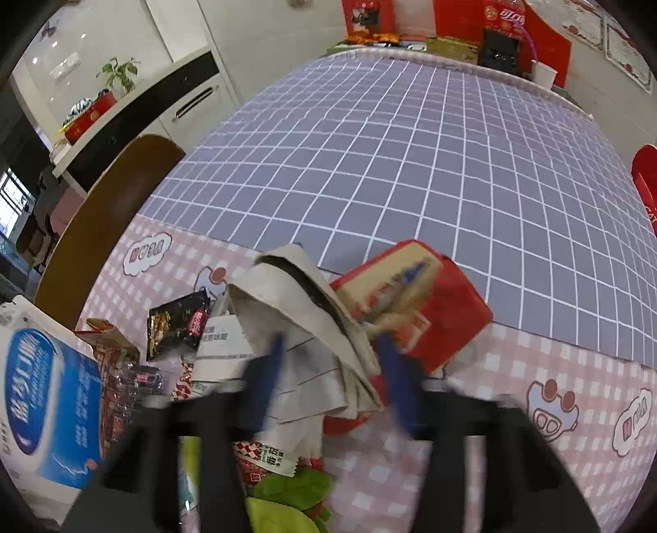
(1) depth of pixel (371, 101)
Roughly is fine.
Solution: 34 centimeters
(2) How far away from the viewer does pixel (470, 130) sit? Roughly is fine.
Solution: 27 centimeters
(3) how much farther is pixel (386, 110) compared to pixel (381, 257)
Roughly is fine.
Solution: 15 centimeters
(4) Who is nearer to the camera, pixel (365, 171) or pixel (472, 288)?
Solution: pixel (472, 288)
